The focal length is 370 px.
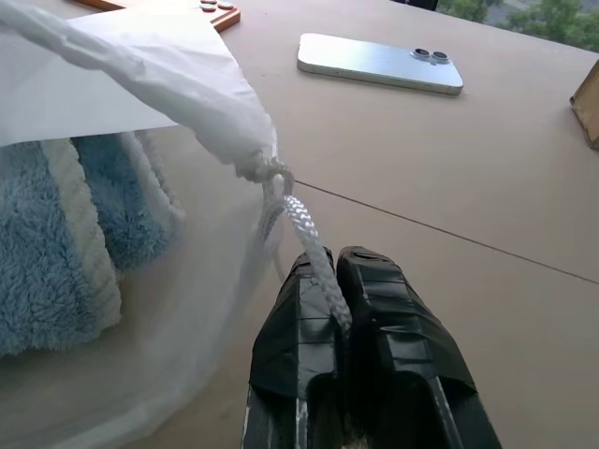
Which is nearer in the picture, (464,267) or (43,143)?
(43,143)

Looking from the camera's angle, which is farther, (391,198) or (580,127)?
(580,127)

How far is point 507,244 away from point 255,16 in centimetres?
37.3

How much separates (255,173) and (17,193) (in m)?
0.080

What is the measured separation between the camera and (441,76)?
36.6 cm

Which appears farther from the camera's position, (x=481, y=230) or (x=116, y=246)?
(x=481, y=230)

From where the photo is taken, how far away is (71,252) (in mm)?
113

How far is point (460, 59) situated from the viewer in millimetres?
429

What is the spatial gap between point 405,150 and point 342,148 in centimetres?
4.9

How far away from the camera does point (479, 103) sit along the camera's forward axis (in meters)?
0.352

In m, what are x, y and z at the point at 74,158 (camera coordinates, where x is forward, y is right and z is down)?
(0.115, -0.069, -0.021)

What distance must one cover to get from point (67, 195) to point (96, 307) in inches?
1.42

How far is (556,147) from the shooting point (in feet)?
1.025

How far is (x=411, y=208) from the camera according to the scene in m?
0.225

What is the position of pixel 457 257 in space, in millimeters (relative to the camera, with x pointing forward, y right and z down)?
(202, 89, 18)

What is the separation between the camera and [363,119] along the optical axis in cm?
29.5

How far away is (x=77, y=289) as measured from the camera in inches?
4.46

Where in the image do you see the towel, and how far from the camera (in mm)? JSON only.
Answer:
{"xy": [65, 234], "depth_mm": 112}
